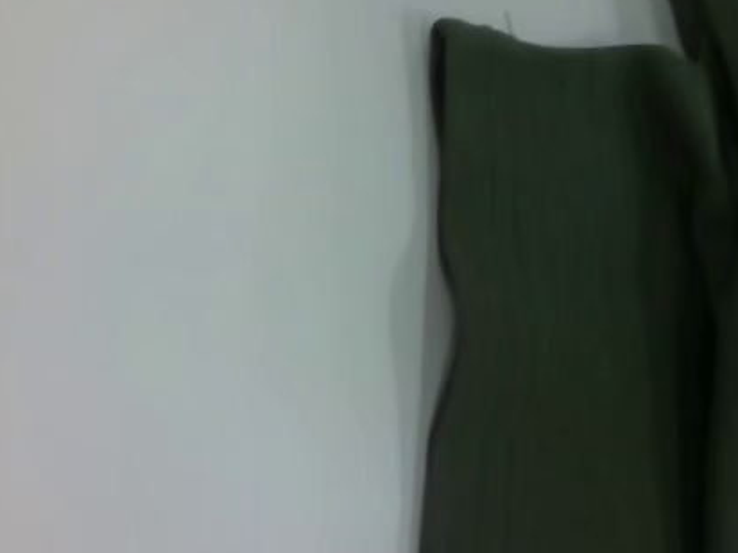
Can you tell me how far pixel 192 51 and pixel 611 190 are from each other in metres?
0.107

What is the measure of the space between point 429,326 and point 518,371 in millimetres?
23

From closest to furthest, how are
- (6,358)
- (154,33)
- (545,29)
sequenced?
1. (6,358)
2. (154,33)
3. (545,29)

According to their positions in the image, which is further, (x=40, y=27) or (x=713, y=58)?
(x=713, y=58)

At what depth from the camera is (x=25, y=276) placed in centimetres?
18.9

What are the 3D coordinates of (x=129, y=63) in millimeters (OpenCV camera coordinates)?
(-47, -42, 214)

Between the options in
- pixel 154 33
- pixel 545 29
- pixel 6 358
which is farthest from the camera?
pixel 545 29

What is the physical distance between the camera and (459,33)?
25.6 centimetres

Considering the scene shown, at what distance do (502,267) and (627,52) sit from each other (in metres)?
0.077

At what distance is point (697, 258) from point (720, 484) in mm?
56

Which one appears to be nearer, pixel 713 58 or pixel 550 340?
pixel 550 340

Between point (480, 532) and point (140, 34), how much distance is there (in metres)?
0.120

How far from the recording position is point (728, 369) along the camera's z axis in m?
0.257

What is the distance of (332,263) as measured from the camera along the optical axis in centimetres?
22.2

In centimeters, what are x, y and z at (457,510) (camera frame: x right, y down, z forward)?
(1.8, 4.7, 21.8)

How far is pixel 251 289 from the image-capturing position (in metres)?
0.211

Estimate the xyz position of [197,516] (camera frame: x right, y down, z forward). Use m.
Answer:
(-0.030, 0.042, 0.191)

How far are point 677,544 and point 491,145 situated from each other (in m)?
0.097

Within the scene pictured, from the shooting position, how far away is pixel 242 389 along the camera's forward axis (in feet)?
0.666

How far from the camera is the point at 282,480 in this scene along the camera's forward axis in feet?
0.659

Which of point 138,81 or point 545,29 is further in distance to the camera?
point 545,29

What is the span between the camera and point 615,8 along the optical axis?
11.52 inches

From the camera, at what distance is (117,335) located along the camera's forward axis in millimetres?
194
